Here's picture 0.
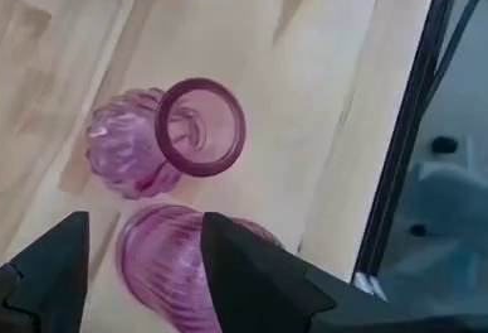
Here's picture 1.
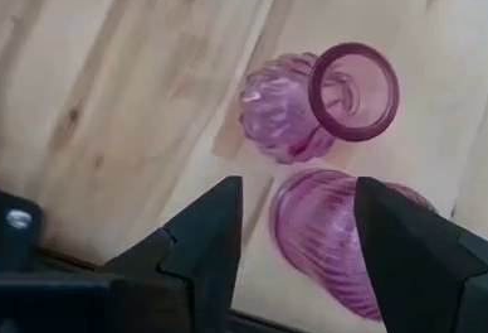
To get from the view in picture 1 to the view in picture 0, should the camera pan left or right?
right
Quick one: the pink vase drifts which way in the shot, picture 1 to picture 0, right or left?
left
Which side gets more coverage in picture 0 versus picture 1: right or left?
right
